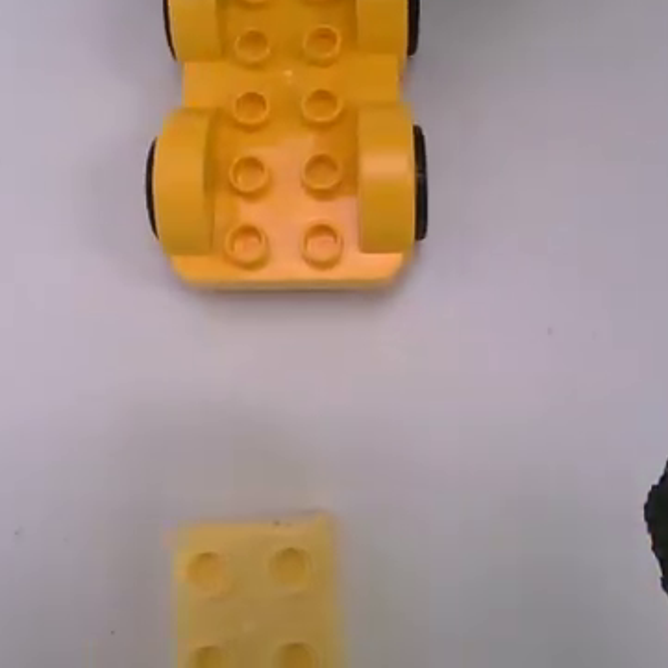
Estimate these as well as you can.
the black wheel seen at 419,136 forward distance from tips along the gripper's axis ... 8 centimetres.
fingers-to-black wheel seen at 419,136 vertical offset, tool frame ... Up: 2 centimetres.
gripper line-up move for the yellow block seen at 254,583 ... Left: 1 centimetre, then down: 5 centimetres.
